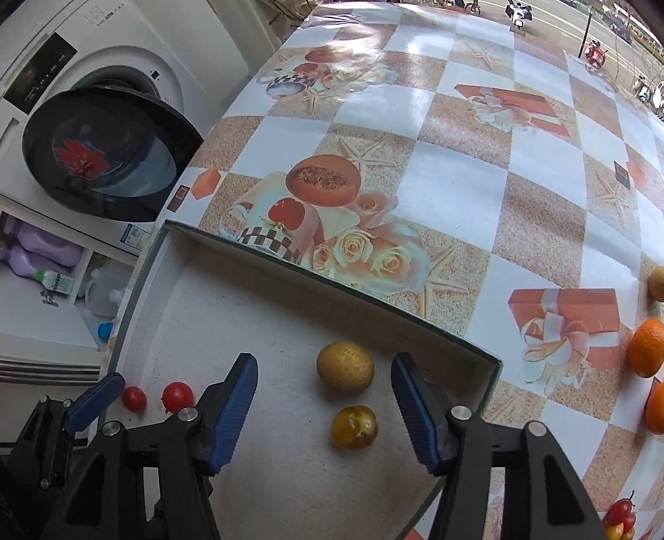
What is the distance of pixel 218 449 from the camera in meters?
0.06

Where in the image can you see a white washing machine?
(98, 129)

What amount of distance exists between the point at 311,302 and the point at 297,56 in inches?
10.62

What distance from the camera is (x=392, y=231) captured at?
0.16 metres

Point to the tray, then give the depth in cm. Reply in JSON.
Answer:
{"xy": [285, 269], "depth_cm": 13.5}

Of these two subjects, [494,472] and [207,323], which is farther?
[207,323]

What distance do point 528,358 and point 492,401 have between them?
31mm

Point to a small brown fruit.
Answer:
(661,283)

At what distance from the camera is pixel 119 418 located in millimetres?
158

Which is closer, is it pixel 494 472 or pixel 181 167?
pixel 494 472

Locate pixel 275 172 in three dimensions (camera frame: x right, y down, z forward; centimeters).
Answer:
(-4.1, -7.2, 19.3)

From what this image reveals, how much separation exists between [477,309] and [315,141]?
159mm

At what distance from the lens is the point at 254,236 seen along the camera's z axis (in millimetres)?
181

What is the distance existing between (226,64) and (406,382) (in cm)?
127.8

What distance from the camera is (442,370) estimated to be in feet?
0.42

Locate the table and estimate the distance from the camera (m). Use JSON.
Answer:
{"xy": [457, 192], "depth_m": 0.156}

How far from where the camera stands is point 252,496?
0.13m

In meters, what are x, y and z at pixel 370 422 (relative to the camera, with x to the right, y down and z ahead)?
(0.019, 0.072, 0.117)

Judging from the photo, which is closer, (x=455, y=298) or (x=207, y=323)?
(x=455, y=298)

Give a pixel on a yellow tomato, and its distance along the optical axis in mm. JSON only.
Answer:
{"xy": [354, 427], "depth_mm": 114}

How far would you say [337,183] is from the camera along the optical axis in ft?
0.58

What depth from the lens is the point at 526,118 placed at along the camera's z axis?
15.8 cm

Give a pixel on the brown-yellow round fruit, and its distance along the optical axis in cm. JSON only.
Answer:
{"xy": [345, 366], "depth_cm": 12.0}
